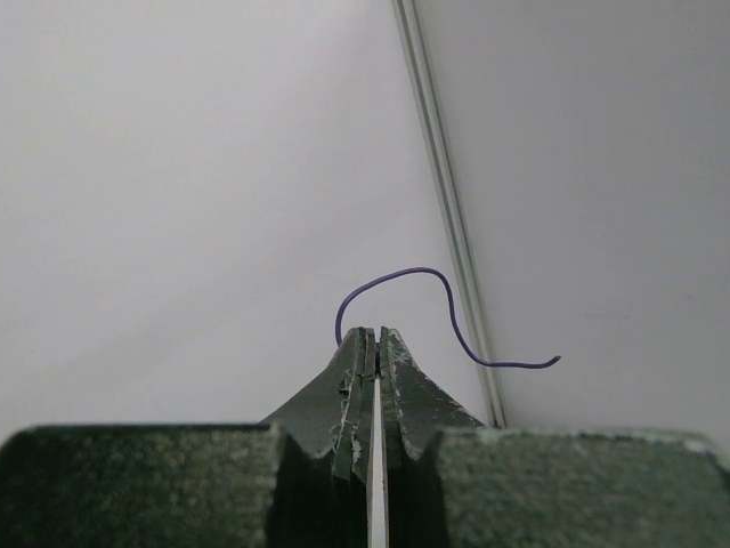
depth of point (302, 285)
Options: 54.0 inches | 26.4 inches
Answer: 26.4 inches
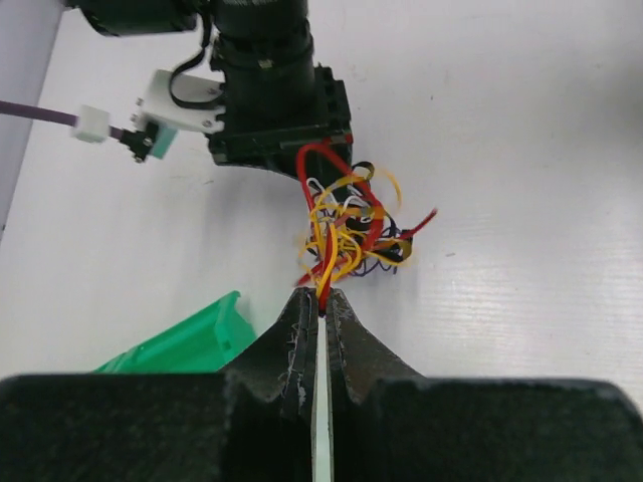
depth of point (551, 142)
Options: 14.3 inches | 29.0 inches
Answer: 14.3 inches
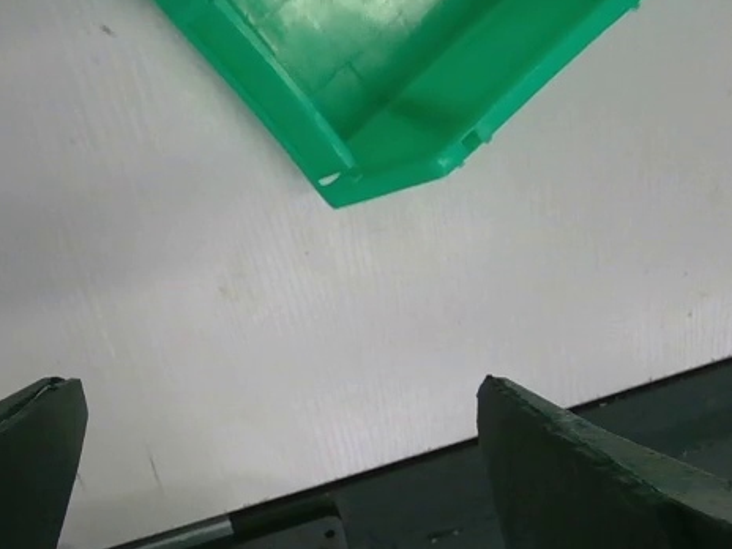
depth of point (261, 185)
Options: 4.9 inches | 13.2 inches | 8.1 inches
Answer: 13.2 inches
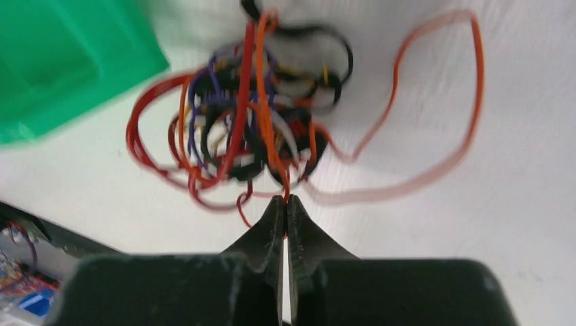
depth of point (433, 213)
Options: 7.1 inches | 3.7 inches
Answer: 7.1 inches
